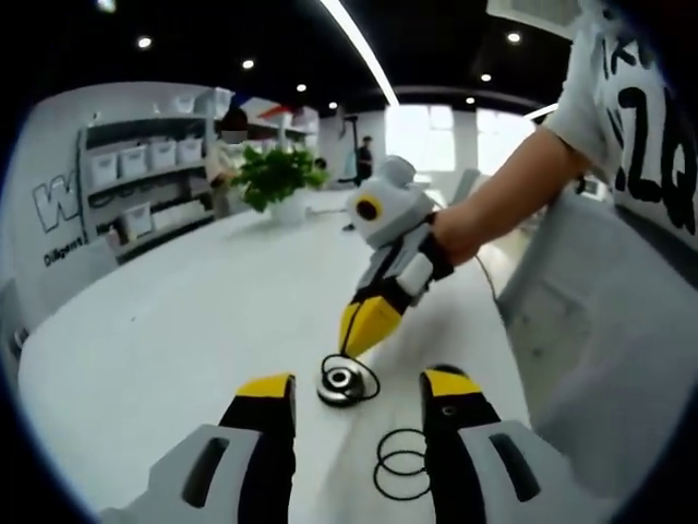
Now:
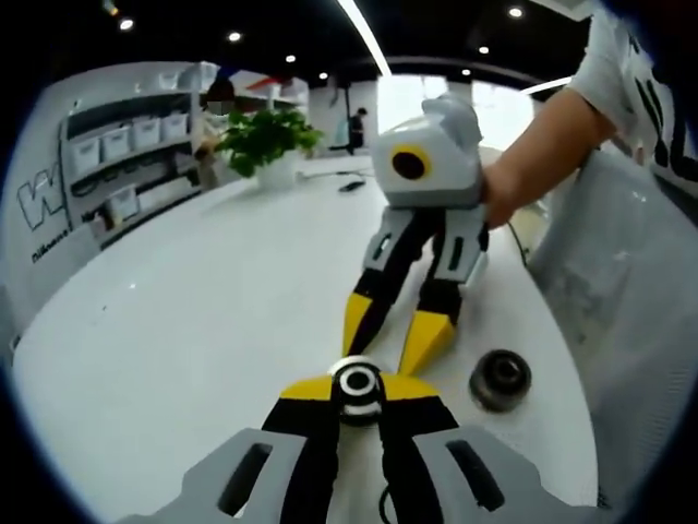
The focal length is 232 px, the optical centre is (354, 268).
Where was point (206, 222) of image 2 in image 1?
[224, 251]
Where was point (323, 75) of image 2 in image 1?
[332, 105]
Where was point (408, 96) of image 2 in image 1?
[415, 125]
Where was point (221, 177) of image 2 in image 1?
[234, 206]
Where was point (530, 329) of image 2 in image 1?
[482, 347]
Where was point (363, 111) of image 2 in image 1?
[371, 140]
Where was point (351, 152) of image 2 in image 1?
[358, 184]
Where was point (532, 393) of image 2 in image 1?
hidden
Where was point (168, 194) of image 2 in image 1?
[182, 216]
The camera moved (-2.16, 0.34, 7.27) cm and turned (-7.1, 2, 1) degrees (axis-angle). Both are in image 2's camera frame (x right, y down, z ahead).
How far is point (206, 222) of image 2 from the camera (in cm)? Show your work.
Same point in image 1: (224, 251)
Lens distortion: too large to triangulate
Estimated depth ≈ 49.0 cm
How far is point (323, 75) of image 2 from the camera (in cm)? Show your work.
Same point in image 1: (332, 105)
Lens distortion: too large to triangulate
Estimated depth ≈ 346.5 cm
